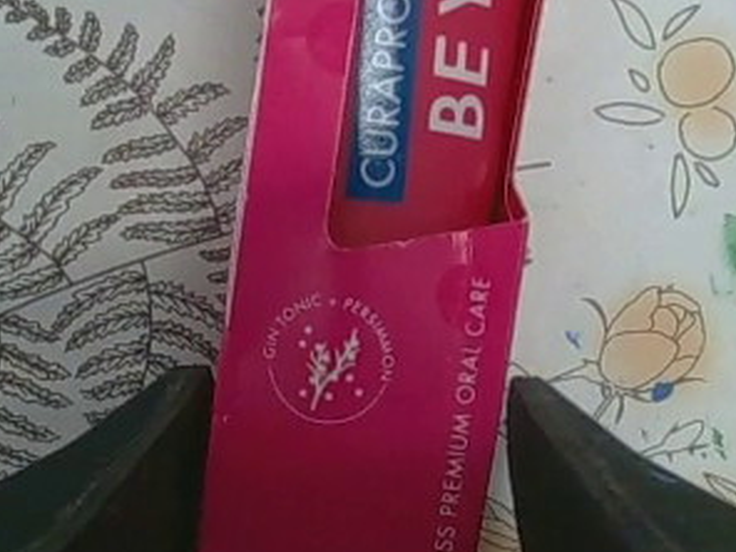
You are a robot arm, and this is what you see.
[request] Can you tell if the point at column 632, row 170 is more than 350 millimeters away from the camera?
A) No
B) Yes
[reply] A)
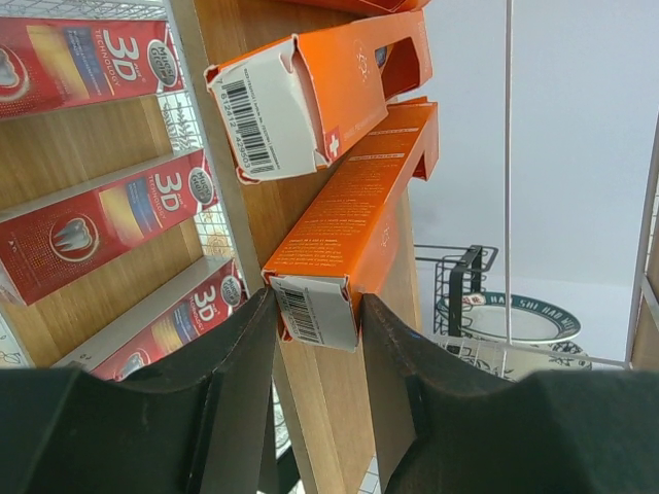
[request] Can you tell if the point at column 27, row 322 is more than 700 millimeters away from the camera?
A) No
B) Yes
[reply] A)
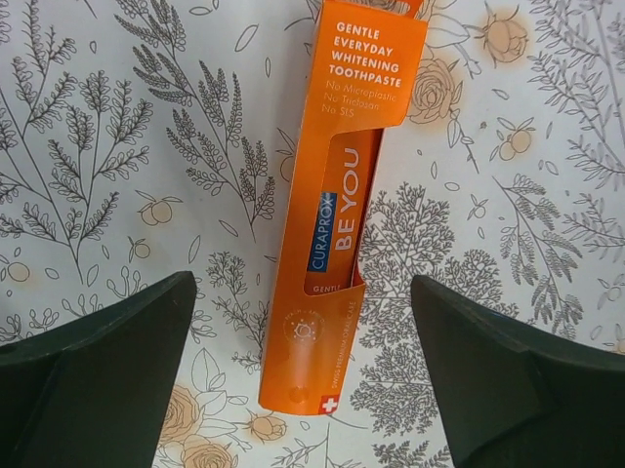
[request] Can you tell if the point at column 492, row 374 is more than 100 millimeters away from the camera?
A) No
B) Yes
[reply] A)
